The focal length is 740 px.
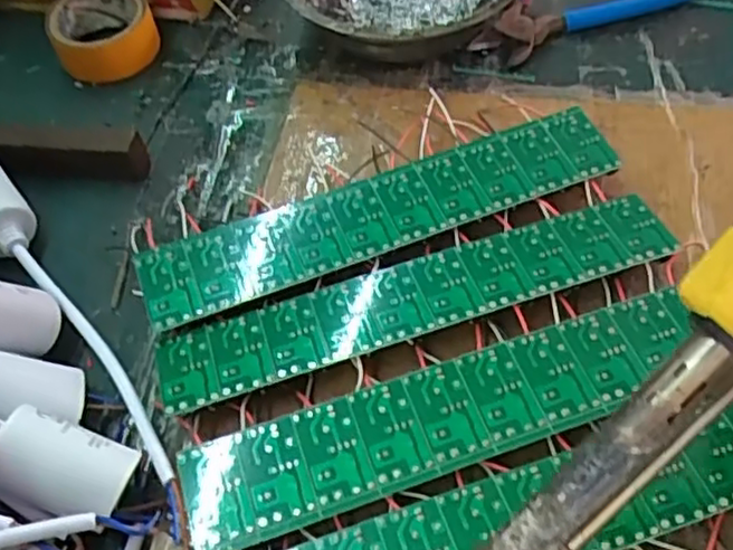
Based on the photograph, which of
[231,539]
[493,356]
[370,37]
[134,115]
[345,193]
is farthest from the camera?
[134,115]

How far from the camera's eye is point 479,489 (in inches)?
9.51

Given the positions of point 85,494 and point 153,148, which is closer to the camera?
point 85,494

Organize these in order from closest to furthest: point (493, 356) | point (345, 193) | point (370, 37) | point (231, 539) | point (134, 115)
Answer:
point (231, 539) → point (493, 356) → point (345, 193) → point (370, 37) → point (134, 115)

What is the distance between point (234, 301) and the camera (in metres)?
0.29

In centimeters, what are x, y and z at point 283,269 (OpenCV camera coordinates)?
(-3.3, -0.2, 29.3)

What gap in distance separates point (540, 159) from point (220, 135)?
0.16 m

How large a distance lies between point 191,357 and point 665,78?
0.27 m

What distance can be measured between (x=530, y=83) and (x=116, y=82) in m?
0.21

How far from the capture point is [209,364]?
273 mm

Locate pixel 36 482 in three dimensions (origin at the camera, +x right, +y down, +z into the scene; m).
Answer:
(-0.105, 0.066, 0.239)

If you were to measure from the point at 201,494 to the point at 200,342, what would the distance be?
0.06 metres

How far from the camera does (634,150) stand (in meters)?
0.34

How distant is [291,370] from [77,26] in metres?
0.26

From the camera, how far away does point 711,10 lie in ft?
1.31

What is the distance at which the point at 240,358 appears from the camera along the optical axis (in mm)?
274

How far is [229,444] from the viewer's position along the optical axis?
25.6 cm

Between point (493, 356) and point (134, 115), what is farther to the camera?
point (134, 115)

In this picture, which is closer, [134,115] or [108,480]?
[108,480]

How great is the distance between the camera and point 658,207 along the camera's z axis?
0.32 meters

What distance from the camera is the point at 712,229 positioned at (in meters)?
0.31

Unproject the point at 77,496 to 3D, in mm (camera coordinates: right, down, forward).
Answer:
(-93, 72, 242)

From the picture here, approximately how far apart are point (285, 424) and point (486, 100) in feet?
0.63
